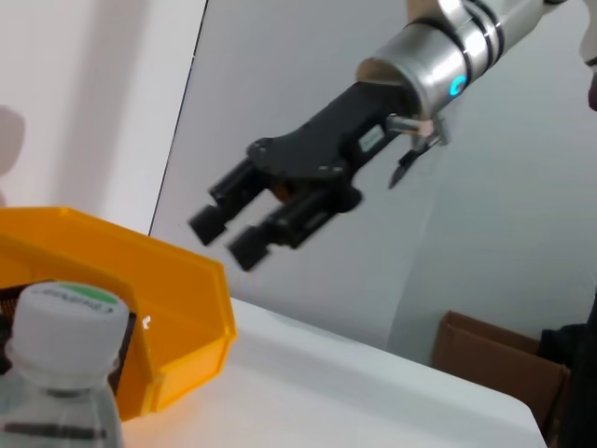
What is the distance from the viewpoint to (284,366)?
25.71 inches

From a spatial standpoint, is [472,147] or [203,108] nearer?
[203,108]

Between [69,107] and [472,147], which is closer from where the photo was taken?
[69,107]

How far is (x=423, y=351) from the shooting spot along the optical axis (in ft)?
9.080

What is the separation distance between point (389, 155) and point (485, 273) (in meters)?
2.039

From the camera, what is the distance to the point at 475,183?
2632 mm

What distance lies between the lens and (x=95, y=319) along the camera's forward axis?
166 mm

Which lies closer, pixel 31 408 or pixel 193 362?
pixel 31 408

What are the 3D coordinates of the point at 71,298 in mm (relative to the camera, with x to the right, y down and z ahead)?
(-67, 22, 174)

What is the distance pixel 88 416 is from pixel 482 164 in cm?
263.7

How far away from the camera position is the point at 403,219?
0.832 m

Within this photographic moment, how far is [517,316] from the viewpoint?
8.867ft

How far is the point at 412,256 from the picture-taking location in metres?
0.835

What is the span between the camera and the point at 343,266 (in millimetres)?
852

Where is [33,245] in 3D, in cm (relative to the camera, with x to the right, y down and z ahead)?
(-19.1, 1.4, 42.2)

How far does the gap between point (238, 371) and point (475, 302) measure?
2.310 meters

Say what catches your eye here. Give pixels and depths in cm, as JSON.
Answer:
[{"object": "trash can", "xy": [159, 308], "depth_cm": 53.6}]

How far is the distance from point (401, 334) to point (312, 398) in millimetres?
2263
